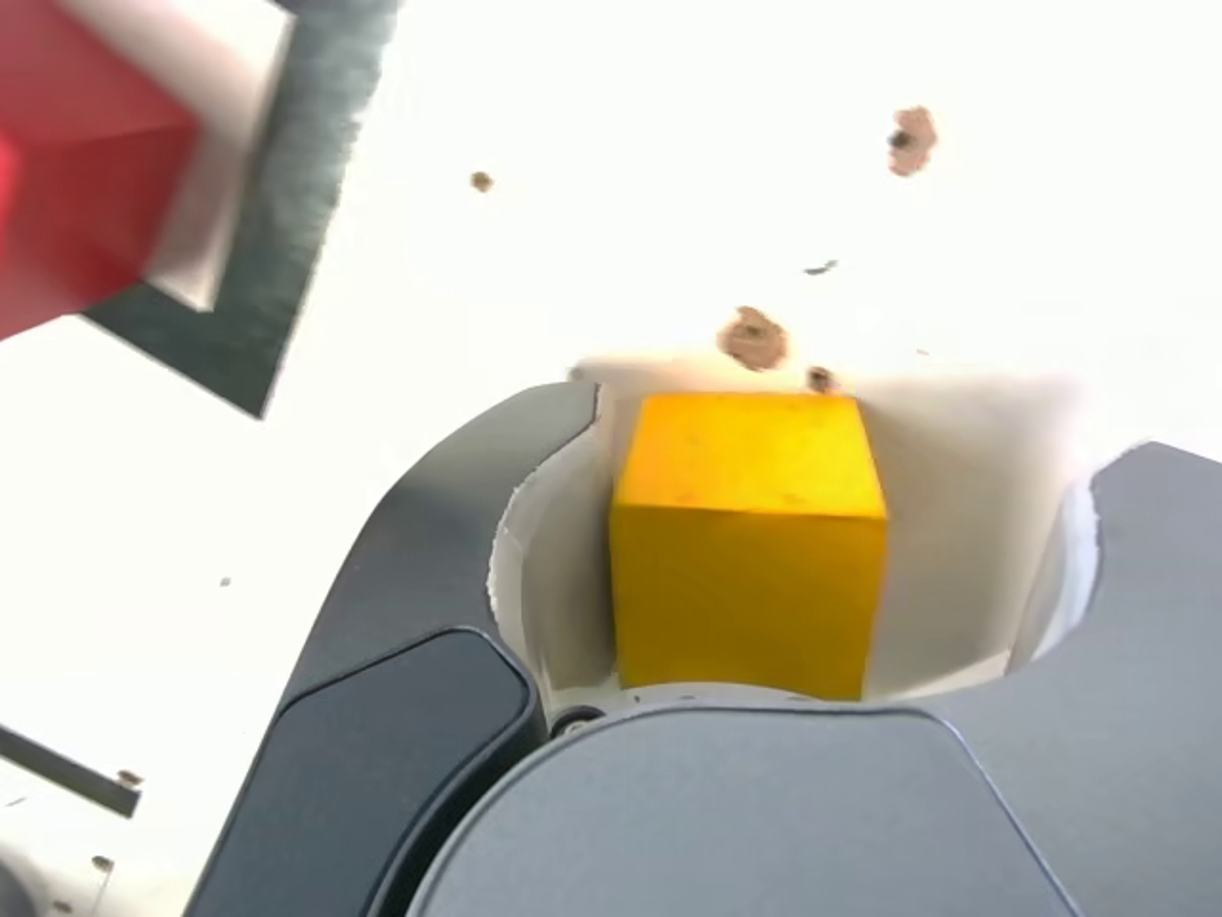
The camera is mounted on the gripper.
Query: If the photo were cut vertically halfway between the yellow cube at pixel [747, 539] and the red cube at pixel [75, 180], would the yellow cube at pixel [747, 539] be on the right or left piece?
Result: right
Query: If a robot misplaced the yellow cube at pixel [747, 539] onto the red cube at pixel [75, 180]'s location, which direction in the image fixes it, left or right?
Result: right
